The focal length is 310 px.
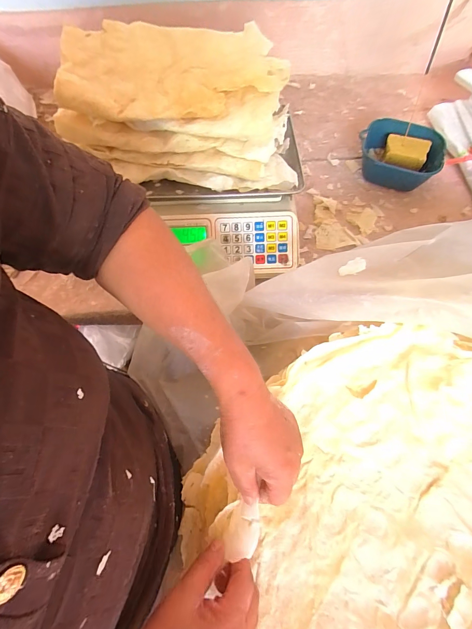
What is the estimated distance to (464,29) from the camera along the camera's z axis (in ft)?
2.34

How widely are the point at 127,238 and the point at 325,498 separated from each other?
0.35m

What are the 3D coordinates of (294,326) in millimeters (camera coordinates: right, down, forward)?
(81, 17, 423)

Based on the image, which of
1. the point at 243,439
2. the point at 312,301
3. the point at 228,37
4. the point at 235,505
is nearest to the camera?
the point at 243,439

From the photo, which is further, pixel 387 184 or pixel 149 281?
pixel 387 184

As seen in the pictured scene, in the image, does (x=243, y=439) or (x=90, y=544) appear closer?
(x=90, y=544)

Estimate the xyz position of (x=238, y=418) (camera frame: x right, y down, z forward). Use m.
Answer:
(0.002, 0.084, 0.249)

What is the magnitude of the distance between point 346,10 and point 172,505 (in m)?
0.95

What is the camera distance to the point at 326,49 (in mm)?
711

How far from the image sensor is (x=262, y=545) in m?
0.33

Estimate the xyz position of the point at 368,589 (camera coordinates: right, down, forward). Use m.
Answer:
(0.137, 0.284, 0.316)

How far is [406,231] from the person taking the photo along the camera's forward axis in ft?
1.31

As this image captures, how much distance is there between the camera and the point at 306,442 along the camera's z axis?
0.37 meters

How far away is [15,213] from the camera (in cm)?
17.5

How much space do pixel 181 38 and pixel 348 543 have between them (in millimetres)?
680

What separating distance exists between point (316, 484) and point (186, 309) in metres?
0.26

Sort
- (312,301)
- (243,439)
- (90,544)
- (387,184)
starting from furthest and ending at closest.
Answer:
1. (387,184)
2. (312,301)
3. (243,439)
4. (90,544)

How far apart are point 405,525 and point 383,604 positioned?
0.260 feet

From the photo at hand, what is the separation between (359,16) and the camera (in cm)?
66.1

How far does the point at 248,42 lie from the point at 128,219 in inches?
15.53

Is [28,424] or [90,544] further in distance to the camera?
[90,544]

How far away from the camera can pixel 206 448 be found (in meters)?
0.36

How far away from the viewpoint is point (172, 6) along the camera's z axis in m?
0.65
